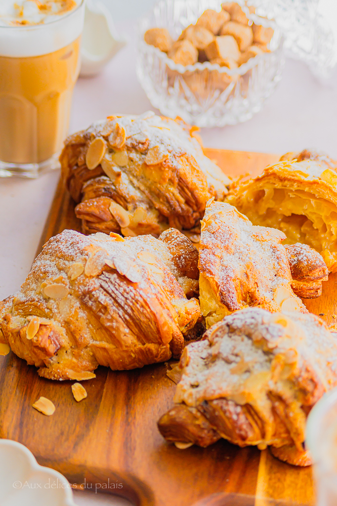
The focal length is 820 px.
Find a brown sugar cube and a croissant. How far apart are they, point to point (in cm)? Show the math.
Brown sugar cube: at (224, 48), depth ≈ 66.1 cm
Croissant: at (139, 175), depth ≈ 54.9 cm
Offset across the image ≈ 13.0 cm
Depth offset = 66.1 − 54.9 = 11.2 cm
Distance = √(offset across the image² + depth offset²) = √(13.0² + 11.2²) = 17.2 cm
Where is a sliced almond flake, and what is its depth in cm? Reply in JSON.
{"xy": [96, 152], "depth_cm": 55.3}
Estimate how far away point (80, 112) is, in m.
0.73
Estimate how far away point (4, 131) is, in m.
0.63
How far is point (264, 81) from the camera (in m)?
0.68
